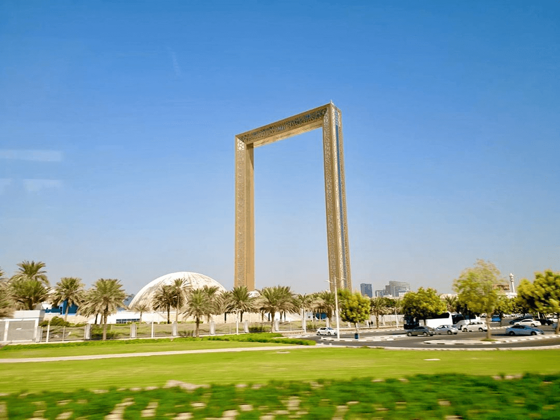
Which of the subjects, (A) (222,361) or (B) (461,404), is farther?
(A) (222,361)

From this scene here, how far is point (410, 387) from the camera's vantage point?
11.7m

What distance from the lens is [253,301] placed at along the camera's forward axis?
71750 mm

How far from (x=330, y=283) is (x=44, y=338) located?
45832 mm

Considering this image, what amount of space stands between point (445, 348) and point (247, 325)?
43.1 m

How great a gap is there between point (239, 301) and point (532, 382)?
201 ft

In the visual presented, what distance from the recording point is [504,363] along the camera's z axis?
17875 mm

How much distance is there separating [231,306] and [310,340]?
107 ft

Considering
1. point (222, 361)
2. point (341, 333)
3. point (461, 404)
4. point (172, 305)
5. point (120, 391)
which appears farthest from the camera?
point (172, 305)

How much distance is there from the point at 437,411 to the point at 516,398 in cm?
252

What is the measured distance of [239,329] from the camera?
70.4 meters

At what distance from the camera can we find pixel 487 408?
32.1 ft

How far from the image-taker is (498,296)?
38.6 meters

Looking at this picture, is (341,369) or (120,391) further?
(341,369)

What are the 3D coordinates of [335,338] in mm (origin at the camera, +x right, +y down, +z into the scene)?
(7436, 17119, 55312)

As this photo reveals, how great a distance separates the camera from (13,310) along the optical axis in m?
57.6

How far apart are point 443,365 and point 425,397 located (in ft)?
27.2

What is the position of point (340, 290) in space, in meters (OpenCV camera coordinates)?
(10.09, 13.27, 68.69)

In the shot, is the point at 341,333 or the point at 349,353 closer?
the point at 349,353

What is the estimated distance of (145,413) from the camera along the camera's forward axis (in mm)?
9883

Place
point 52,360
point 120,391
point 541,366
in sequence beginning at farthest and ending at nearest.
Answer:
point 52,360
point 541,366
point 120,391

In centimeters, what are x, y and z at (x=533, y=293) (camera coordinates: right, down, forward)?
(2925, 959, 4778)

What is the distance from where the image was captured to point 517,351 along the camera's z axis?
1011 inches
